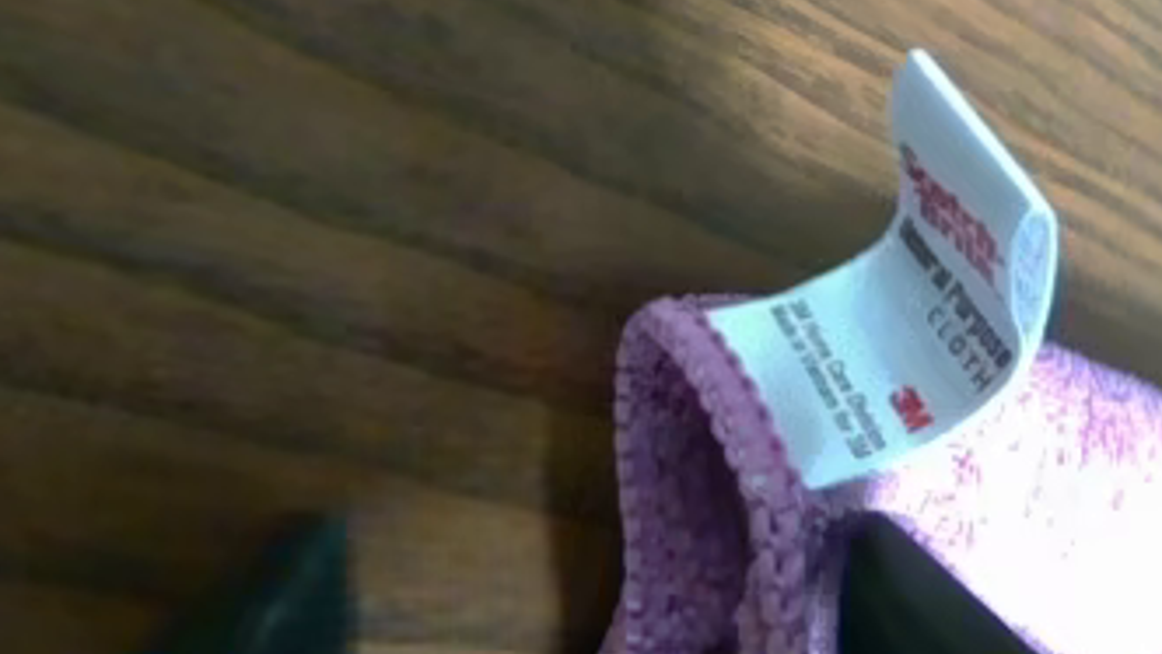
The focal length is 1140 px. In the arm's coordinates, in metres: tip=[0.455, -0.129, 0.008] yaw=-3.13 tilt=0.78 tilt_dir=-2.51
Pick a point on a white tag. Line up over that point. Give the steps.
White tag: pixel (939, 288)
Where the gripper would land: (456, 509)
Gap right in the image ≈ 0.032 m
Gap up in the image ≈ 0.023 m
Image right, in the arm's axes = (cos(yaw), sin(yaw)) = (cos(-3.13), sin(-3.13)) = (-1.000, -0.012)
Image up, in the arm's axes = (-sin(yaw), cos(yaw)) = (0.012, -1.000)
Move = gap right × image right + gap up × image up = 0.032 × (-1.000, -0.012) + 0.023 × (0.012, -1.000) = (-0.032, -0.023) m
Target = tip + move = (0.455, -0.129) + (-0.032, -0.023) = (0.423, -0.152) m
Length of the move = √((-0.032)² + (-0.023)²) = 0.039 m
Lined up to begin with (within 0.02 m)? 0.039 ≥ 0.02, so no
